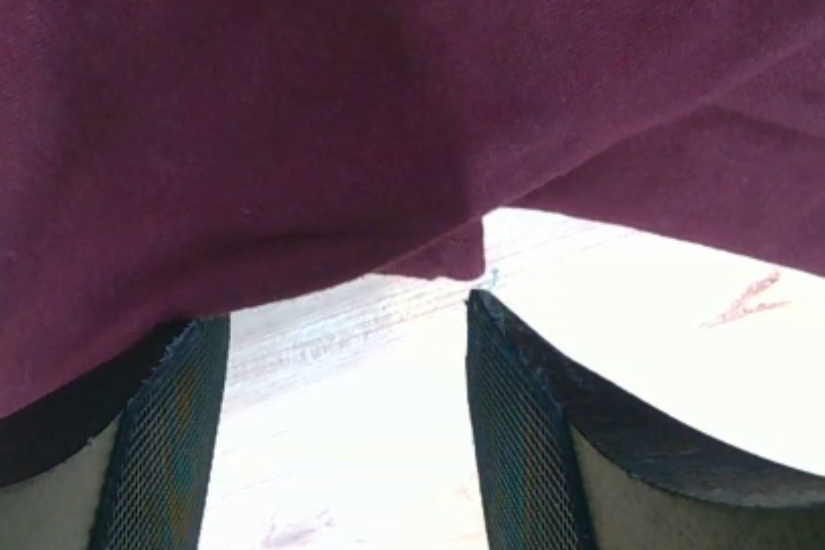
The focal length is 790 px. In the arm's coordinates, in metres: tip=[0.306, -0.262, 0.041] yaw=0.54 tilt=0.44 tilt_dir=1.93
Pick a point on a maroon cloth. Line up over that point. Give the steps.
Maroon cloth: at (197, 13)
Where the gripper would land: (341, 282)
Offset right in the picture ≈ -0.025 m
Offset up in the picture ≈ 0.053 m
Picture right, in the arm's axes = (cos(yaw), sin(yaw)) = (cos(0.54), sin(0.54)) = (0.858, 0.514)
Picture up, in the arm's axes = (-sin(yaw), cos(yaw)) = (-0.514, 0.858)
Move = offset right * picture right + offset up * picture up = -0.025 * (0.858, 0.514) + 0.053 * (-0.514, 0.858) = (-0.049, 0.033) m
Target = tip + move = (0.306, -0.262) + (-0.049, 0.033) = (0.257, -0.229) m
Distance to move = sqrt((-0.049)^2 + 0.033^2) = 0.059 m
Lined up already (within 0.02 m)? 0.059 >= 0.02, so no
